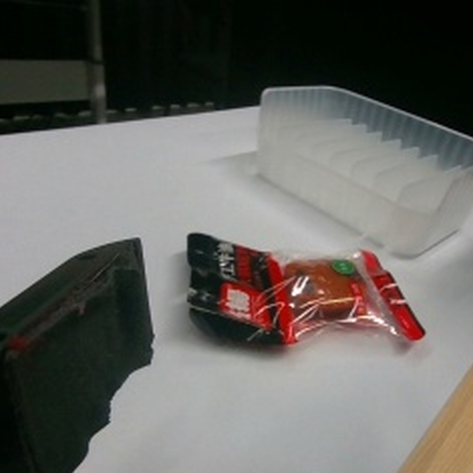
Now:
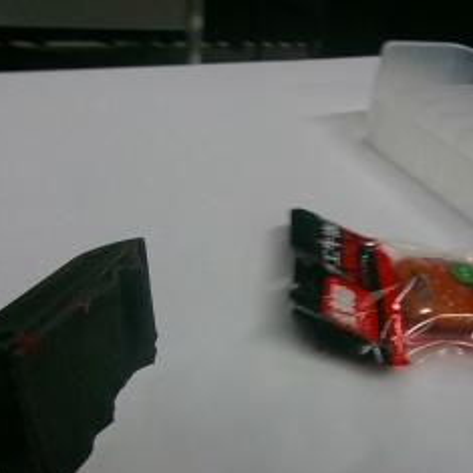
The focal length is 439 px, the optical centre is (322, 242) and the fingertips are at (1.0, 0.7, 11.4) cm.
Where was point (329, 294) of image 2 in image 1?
[225, 298]
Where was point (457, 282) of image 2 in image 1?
[337, 275]
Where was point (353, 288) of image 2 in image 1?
[246, 291]
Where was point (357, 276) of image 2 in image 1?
[251, 282]
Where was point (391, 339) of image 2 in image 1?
[281, 326]
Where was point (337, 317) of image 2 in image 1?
[233, 314]
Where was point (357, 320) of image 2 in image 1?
[251, 315]
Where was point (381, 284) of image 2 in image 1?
[271, 285]
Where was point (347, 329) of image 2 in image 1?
[242, 321]
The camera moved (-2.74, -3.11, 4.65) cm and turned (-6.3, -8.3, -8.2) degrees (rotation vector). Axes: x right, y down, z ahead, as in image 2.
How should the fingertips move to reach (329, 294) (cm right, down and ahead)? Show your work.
In image 1: (225, 298)
Lens distortion: small
Corrected for the turn = (225, 298) rotated by (6.3, 8.3, 8.2) degrees = (287, 239)
Parallax in y = 239 − 294 = -55 px
Pixels from centre = 239 − 242 = -3 px
Depth = (focal length × move down − pixels from centre × move ahead) / parallax = (439 × (-3.11) − (-3) × 4.65) / (-55) = (-1365.29 − (-13.95)) / (-55) = -1351.34 / (-55) = 24.6 cm
Right of the camera = (x − centre x) × depth / focal length = (329 − 322) × 24.6 / 439 = 0.4 cm
Down from the camera = (y − centre y) × depth / focal length = (294 − 242) × 24.6 / 439 = 2.9 cm
Offset = (right, down, depth) − fingertips = (0.4, 2.9, 24.6) − (1.0, 0.7, 11.4) = (-0.6, 2.2, 13.2) cm
Would the fingertips close on that exact spot? no
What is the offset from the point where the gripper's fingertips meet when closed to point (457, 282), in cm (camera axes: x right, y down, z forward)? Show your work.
In image 1: (337, 275)
Lens distortion: small
Corrected for the turn = (337, 275) rotated by (6.3, 8.3, 8.2) degrees = (400, 233)
Parallax in x = 400 − 457 = -57 px
Pixels from centre = 400 − 322 = 78 px
Depth = (focal length × move right − pixels from centre × move ahead) / parallax = (439 × (-2.74) − 78 × 4.65) / (-57) = (-1202.86 − 362.7) / (-57) = -1565.56 / (-57) = 27.5 cm
Right of the camera = (x − centre x) × depth / focal length = (457 − 322) × 27.5 / 439 = 8.5 cm
Down from the camera = (y − centre y) × depth / focal length = (282 − 242) × 27.5 / 439 = 2.5 cm
Offset = (right, down, depth) − fingertips = (8.5, 2.5, 27.5) − (1.0, 0.7, 11.4) = (7.5, 1.8, 16.1) cm
Would the fingertips close on that exact spot? no
